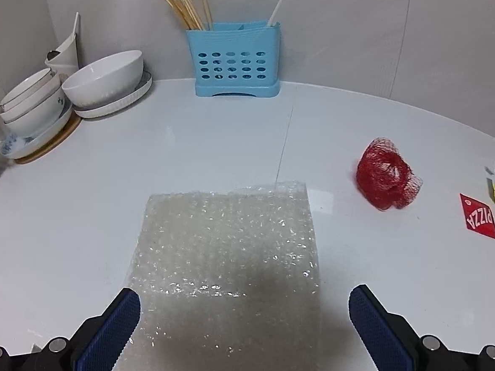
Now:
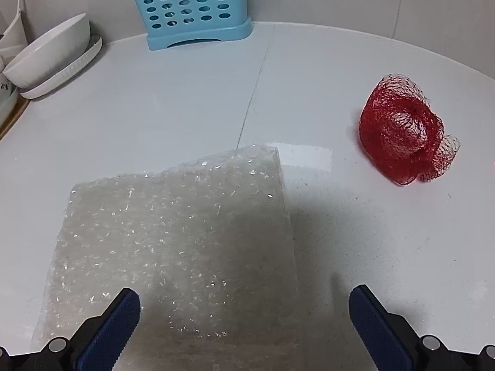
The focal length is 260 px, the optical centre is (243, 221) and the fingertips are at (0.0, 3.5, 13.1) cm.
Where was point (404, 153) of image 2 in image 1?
[383, 188]
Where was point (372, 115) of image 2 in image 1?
[365, 164]
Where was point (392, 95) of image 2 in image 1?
[379, 150]
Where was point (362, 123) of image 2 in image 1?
[359, 169]
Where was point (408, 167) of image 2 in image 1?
[386, 198]
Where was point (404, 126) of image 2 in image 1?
[385, 171]
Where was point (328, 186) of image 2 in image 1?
[330, 214]
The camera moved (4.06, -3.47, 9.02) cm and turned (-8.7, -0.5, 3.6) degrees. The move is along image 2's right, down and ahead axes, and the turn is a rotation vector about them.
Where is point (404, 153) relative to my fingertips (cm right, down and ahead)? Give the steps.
Same point in image 1: (383, 188)
Lens distortion: large, but it mostly cancels out here
Corrected for the turn = (383, 188) rotated by (8.7, 0.5, -3.6) degrees = (387, 137)
Parallax in x = 387 − 404 = -17 px
Pixels from centre = 387 − 243 = 144 px
Depth = (focal length × move right − pixels from centre × move ahead) ÷ parallax = (260 × 4.06 − 144 × 9.02) ÷ (-17) = (1055.6 − 1298.88) ÷ (-17) = -243.28 ÷ (-17) = 14.3 cm
Right of the camera ≈ 10.5 cm
Down from the camera ≈ -4.5 cm
From the fingertips = (right, down, depth) − fingertips = (10.5, -4.5, 14.3) − (0.0, 3.5, 13.1) = (10.5, -8.0, 1.2) cm
Between the fingers? no
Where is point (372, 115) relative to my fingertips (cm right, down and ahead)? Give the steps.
Same point in image 1: (365, 164)
Lens distortion: too large to triangulate
Depth by eye ≈ 15.0 cm
Right of the camera ≈ 8.7 cm
Down from the camera ≈ -7.1 cm
From the fingertips = (right, down, depth) − fingertips = (8.7, -7.1, 15.0) − (0.0, 3.5, 13.1) = (8.7, -10.6, 1.9) cm
Between the fingers? no
